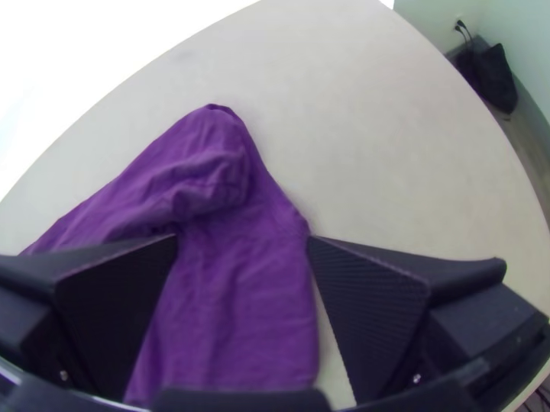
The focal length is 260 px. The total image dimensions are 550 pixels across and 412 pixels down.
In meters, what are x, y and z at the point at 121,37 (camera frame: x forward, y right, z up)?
(0.318, -0.255, 0.281)

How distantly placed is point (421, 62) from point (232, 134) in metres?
0.257

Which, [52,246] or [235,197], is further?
[52,246]

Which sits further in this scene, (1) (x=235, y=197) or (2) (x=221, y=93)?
(2) (x=221, y=93)

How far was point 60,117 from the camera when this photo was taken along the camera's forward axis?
0.373m

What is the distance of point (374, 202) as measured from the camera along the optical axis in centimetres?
24.6

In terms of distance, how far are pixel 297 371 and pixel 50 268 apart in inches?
9.44

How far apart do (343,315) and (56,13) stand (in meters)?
0.486

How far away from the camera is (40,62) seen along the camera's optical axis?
25.3 cm

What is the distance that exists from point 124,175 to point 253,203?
0.517 ft

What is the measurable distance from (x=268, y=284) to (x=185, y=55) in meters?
0.333

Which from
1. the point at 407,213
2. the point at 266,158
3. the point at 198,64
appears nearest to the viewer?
the point at 407,213

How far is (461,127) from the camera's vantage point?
23.8 centimetres

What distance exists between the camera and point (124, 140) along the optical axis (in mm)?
316

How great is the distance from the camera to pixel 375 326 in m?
0.070

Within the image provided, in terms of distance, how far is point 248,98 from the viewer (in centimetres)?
29.1

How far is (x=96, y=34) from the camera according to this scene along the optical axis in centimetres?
28.4

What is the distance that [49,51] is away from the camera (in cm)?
24.8

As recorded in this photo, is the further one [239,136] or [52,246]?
[52,246]

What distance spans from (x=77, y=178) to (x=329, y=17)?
45.1 centimetres

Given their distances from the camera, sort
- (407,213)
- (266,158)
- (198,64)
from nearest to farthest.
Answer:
(407,213) → (266,158) → (198,64)

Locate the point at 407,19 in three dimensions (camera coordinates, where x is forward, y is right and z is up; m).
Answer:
(0.651, 0.490, 0.617)

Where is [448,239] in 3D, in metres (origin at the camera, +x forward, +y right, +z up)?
(0.225, 0.179, -0.040)
